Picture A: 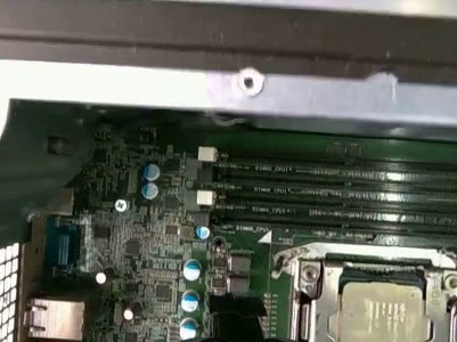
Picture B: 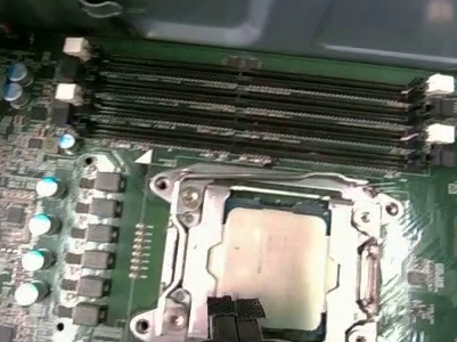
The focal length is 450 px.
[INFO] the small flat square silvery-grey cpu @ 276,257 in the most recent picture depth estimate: 17.5 cm.
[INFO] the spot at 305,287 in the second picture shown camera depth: 17.4 cm.
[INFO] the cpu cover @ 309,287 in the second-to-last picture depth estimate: 22.6 cm.
